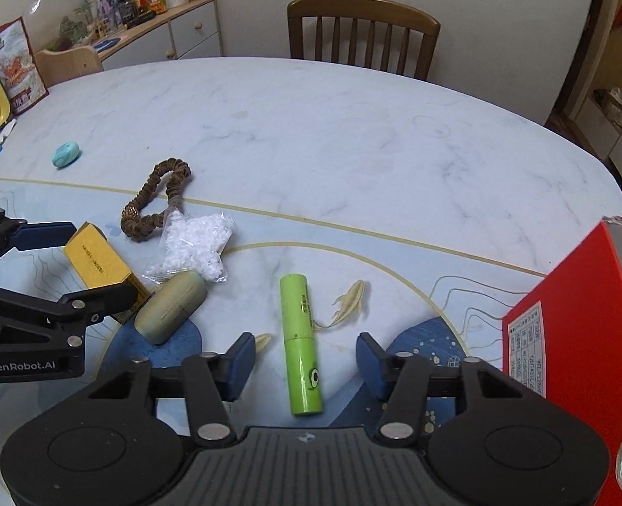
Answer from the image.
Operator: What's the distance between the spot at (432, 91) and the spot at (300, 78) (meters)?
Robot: ~0.177 meters.
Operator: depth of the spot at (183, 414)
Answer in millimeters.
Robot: ~149 millimeters.
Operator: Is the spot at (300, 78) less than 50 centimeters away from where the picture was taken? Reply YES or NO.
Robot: YES.
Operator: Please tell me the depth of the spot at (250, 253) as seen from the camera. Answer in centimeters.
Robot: ~21.2 centimeters.
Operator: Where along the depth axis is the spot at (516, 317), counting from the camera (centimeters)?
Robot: ~16.4 centimeters.
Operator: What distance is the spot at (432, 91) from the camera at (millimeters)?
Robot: ~359 millimeters.
